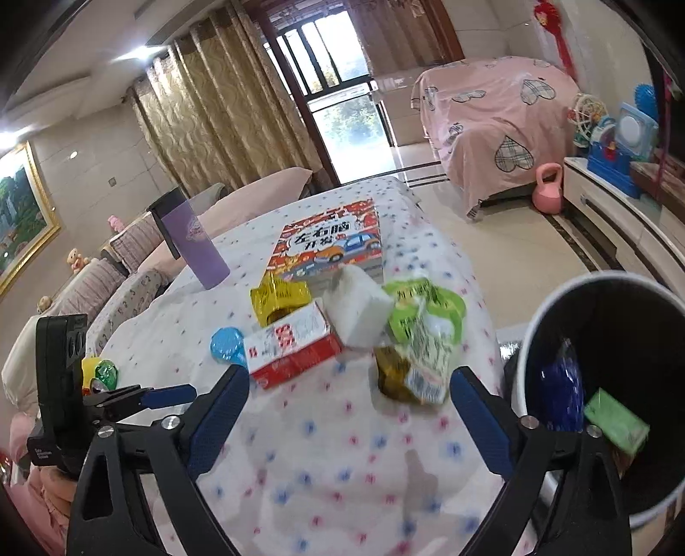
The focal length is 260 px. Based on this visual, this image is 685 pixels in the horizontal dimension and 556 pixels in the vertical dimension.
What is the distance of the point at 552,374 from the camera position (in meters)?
0.179

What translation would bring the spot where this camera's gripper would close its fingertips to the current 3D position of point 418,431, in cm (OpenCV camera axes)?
(4.8, 6.0, 3.1)

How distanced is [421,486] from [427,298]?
0.148 meters

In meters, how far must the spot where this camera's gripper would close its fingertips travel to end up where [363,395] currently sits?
0.085

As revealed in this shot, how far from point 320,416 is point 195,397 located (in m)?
0.136

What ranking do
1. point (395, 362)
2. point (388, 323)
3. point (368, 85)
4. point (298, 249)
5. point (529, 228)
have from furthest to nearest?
1. point (368, 85)
2. point (529, 228)
3. point (298, 249)
4. point (388, 323)
5. point (395, 362)

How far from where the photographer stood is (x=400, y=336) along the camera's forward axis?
0.210 metres

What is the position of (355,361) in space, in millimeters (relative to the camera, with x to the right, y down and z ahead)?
(7, 60, 229)

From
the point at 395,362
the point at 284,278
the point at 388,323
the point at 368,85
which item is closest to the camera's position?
the point at 395,362

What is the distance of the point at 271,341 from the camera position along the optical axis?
9.36 inches

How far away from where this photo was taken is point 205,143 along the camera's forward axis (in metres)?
1.913

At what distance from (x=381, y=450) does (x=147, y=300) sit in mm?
1845

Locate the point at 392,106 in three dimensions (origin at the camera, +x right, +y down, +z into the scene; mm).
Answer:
(560, -2379, 2699)

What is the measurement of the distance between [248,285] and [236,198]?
1615 millimetres

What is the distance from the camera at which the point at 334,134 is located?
10.303 ft

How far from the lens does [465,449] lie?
0.135 meters

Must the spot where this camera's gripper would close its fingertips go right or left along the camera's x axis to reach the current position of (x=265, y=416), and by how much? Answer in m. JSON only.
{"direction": "left", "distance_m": 0.076}

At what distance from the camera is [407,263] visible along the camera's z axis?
0.975ft

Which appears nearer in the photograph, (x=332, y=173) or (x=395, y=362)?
(x=395, y=362)

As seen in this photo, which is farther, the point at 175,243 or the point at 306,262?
the point at 175,243

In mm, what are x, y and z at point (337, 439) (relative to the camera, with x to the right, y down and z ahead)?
(-8, 111, 177)

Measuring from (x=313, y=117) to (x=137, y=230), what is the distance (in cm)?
184.1

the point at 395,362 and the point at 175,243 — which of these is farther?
the point at 175,243

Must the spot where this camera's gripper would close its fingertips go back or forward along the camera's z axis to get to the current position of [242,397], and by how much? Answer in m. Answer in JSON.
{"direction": "back", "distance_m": 0.031}

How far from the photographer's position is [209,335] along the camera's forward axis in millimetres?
336

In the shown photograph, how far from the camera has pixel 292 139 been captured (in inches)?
73.54

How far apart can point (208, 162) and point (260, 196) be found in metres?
1.169
